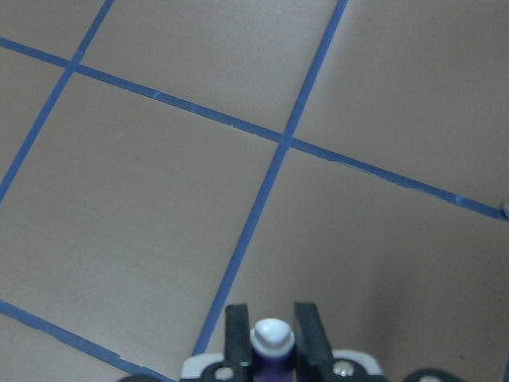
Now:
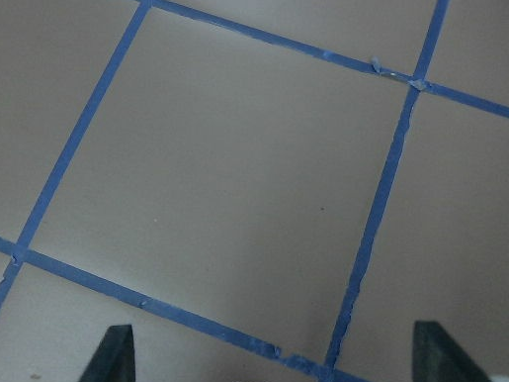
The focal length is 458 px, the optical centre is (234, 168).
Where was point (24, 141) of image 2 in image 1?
[183, 281]
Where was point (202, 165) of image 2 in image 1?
[349, 311]
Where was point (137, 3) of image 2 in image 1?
[276, 144]
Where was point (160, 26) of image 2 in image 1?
[299, 168]
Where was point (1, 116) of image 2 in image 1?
[160, 256]
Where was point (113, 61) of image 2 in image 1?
[258, 203]
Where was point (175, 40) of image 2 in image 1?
[314, 182]
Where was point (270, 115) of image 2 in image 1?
[409, 261]
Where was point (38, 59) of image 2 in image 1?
[189, 200]
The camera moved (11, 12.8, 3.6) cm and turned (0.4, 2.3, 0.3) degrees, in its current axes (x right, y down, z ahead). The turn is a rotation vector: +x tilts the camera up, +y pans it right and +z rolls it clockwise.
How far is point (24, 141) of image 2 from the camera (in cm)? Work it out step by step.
Match in image 1: (183, 281)
Lens distortion: small
Without the rotation = (183, 281) rotated by (-0.4, -2.3, -0.3) degrees = (165, 285)
Parallax in y = 285 − 141 = 144 px
Pixels from centre = 285 − 168 = 117 px
Depth = (focal length × move down − pixels from centre × move ahead) ÷ parallax = (458 × 12.8 − 117 × 3.6) ÷ 144 = (5862.4 − 421.2) ÷ 144 = 5441.2 ÷ 144 = 37.8 cm
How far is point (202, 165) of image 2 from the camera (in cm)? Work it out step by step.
Match in image 1: (349, 311)
Lens distortion: small
Without the rotation = (349, 311) rotated by (-0.4, -2.3, -0.3) degrees = (331, 313)
Parallax in y = 313 − 165 = 148 px
Pixels from centre = 313 − 168 = 145 px
Depth = (focal length × move down − pixels from centre × move ahead) ÷ parallax = (458 × 12.8 − 145 × 3.6) ÷ 148 = (5862.4 − 522) ÷ 148 = 5340.4 ÷ 148 = 36.1 cm
